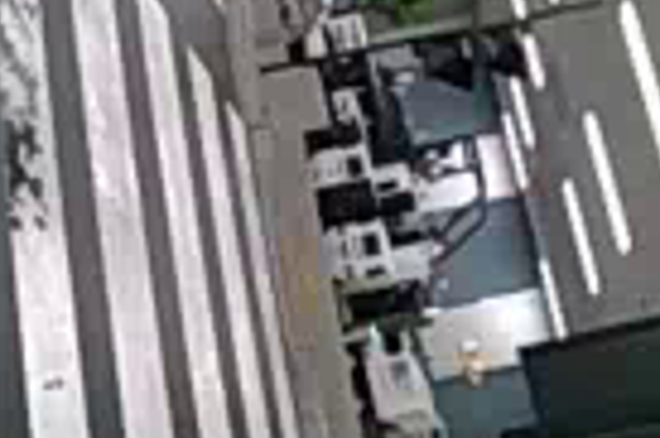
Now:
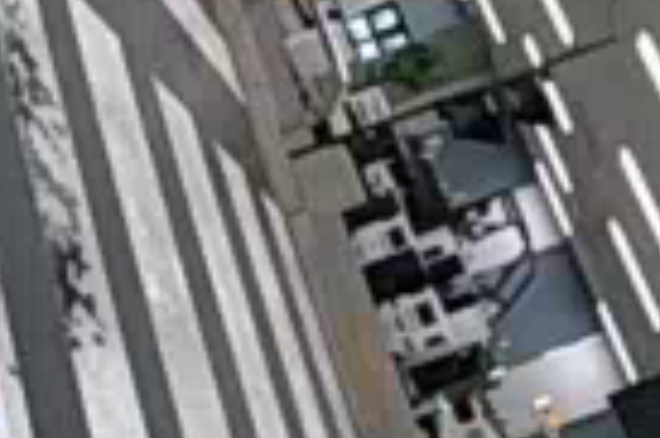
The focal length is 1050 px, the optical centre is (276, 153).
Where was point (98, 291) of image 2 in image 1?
[47, 175]
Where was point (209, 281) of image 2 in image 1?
[160, 181]
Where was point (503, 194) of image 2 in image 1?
[466, 139]
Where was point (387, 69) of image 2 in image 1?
out of view
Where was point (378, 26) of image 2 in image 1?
out of view
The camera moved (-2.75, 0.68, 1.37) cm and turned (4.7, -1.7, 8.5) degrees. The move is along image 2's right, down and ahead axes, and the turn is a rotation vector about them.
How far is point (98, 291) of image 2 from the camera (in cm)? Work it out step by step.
In image 1: (47, 175)
Lens distortion: small
Without the rotation = (47, 175) rotated by (-4.7, 1.7, -8.5) degrees = (90, 292)
Shift in x = 90 - 98 = -8 px, too small to triangulate
Depth by eye ≈ 313.0 cm
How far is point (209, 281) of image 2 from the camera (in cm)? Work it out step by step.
In image 1: (160, 181)
Lens distortion: small
Without the rotation = (160, 181) rotated by (-4.7, 1.7, -8.5) degrees = (203, 282)
Shift in x = 203 - 209 = -6 px, too small to triangulate
Depth by eye ≈ 444.9 cm
